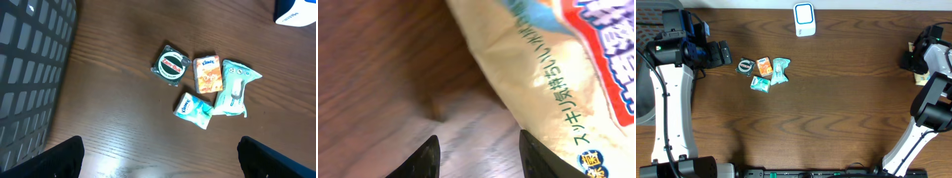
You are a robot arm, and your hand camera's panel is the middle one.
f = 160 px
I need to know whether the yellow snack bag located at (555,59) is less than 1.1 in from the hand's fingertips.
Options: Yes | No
No
